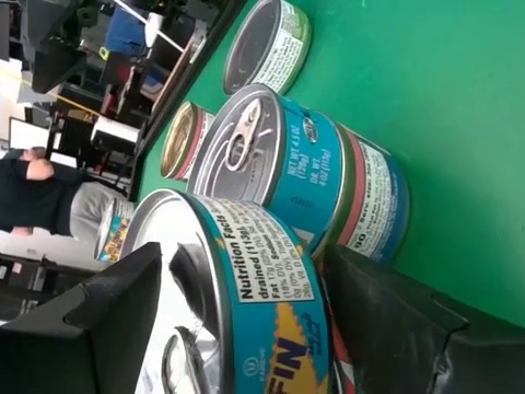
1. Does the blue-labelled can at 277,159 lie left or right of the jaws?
Right!
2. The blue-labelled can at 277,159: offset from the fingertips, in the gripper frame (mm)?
In the end effector's own frame, reaching the blue-labelled can at 277,159 takes a move of 13mm to the right, 26mm up and 27mm forward.
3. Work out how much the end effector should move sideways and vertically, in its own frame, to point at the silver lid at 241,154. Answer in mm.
Aligning the claw with the silver lid at 241,154 in the gripper's frame takes 3mm to the right and 21mm up.
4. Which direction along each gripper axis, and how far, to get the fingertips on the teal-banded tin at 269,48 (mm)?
33mm to the right, 71mm up and 192mm forward in the gripper frame.
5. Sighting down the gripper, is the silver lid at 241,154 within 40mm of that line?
Yes.
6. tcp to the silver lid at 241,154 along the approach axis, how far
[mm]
Estimated 53mm.
